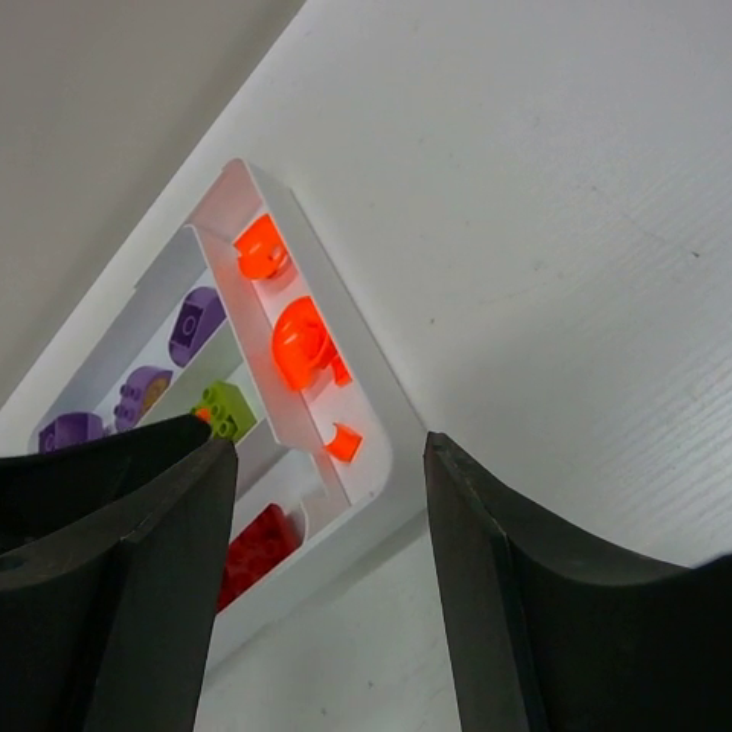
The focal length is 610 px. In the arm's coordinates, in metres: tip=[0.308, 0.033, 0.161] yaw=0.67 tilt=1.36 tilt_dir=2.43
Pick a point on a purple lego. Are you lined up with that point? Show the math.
Purple lego: at (75, 427)
Spot straight below the gripper: (566, 518)
Offset right in the image ≈ -0.363 m
Offset up in the image ≈ 0.107 m
Image right, in the arm's axes = (cos(yaw), sin(yaw)) = (cos(0.67), sin(0.67)) = (0.784, 0.621)
Image up, in the arm's axes = (-sin(yaw), cos(yaw)) = (-0.621, 0.784)
Move = offset right × image right + offset up × image up = -0.363 × (0.784, 0.621) + 0.107 × (-0.621, 0.784) = (-0.351, -0.142) m
Target = tip + move = (0.308, 0.033) + (-0.351, -0.142) = (-0.043, -0.109) m
Distance to move = √((-0.351)² + (-0.142)²) = 0.379 m
Lined up (within 0.02 m)? 0.379 ≥ 0.02, so no
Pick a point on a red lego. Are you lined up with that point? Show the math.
Red lego: at (267, 540)
Spot straight below the gripper: (566, 518)
Offset right in the image ≈ -0.148 m
Offset up in the image ≈ 0.002 m
Image right, in the arm's axes = (cos(yaw), sin(yaw)) = (cos(0.67), sin(0.67)) = (0.784, 0.621)
Image up, in the arm's axes = (-sin(yaw), cos(yaw)) = (-0.621, 0.784)
Move = offset right × image right + offset up × image up = -0.148 × (0.784, 0.621) + 0.002 × (-0.621, 0.784) = (-0.117, -0.090) m
Target = tip + move = (0.308, 0.033) + (-0.117, -0.090) = (0.191, -0.057) m
Distance to move = √((-0.117)² + (-0.090)²) = 0.148 m
Lined up (within 0.02 m)? 0.148 ≥ 0.02, so no
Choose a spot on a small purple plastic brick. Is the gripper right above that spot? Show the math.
Small purple plastic brick: at (145, 385)
Spot straight below the gripper: (566, 518)
Offset right in the image ≈ -0.287 m
Offset up in the image ≈ 0.126 m
Image right, in the arm's axes = (cos(yaw), sin(yaw)) = (cos(0.67), sin(0.67)) = (0.784, 0.621)
Image up, in the arm's axes = (-sin(yaw), cos(yaw)) = (-0.621, 0.784)
Move = offset right × image right + offset up × image up = -0.287 × (0.784, 0.621) + 0.126 × (-0.621, 0.784) = (-0.303, -0.079) m
Target = tip + move = (0.308, 0.033) + (-0.303, -0.079) = (0.005, -0.046) m
Distance to move = √((-0.303)² + (-0.079)²) = 0.313 m
Lined up (within 0.02 m)? 0.313 ≥ 0.02, so no
